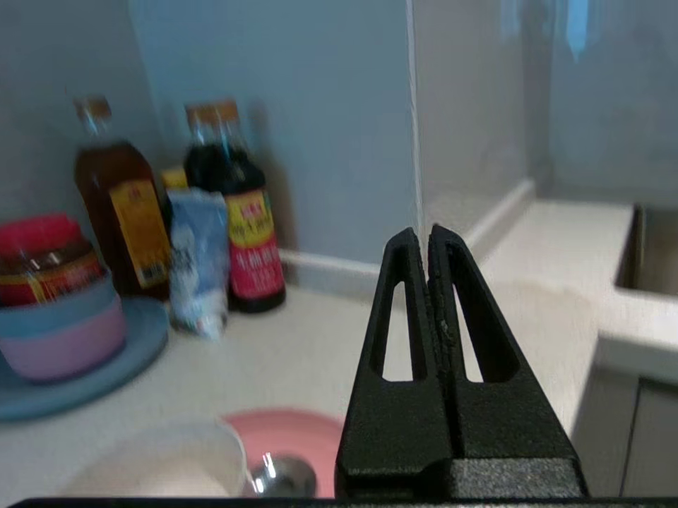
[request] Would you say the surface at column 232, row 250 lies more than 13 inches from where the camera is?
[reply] yes
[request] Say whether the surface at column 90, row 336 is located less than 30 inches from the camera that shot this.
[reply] yes
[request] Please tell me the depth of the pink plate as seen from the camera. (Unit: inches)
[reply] 14.1
